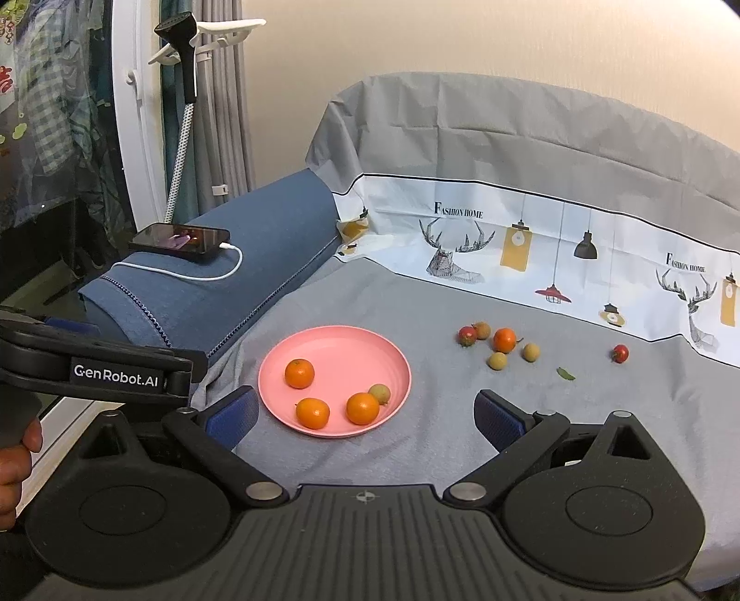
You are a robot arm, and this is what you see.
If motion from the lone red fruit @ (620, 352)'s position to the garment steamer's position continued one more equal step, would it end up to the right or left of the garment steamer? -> left
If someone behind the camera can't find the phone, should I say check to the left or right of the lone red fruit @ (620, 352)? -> left
